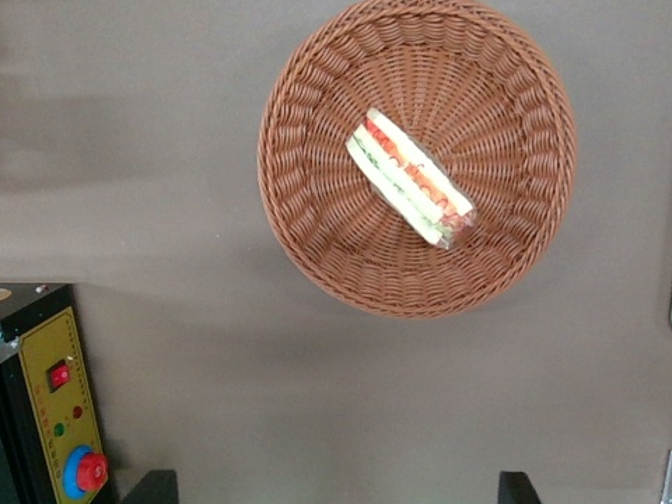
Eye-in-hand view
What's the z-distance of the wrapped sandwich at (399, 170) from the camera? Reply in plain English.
Approximately 471 mm.
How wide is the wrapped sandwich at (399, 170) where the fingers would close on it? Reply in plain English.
51 mm, roughly.
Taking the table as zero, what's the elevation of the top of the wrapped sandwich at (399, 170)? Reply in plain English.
Its top is 128 mm up.
